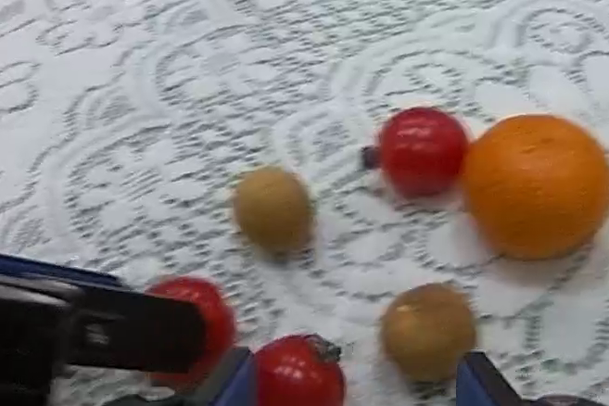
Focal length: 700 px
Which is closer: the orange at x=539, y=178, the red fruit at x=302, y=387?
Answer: The closer one is the red fruit.
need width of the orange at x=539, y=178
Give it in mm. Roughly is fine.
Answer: Around 45 mm across.
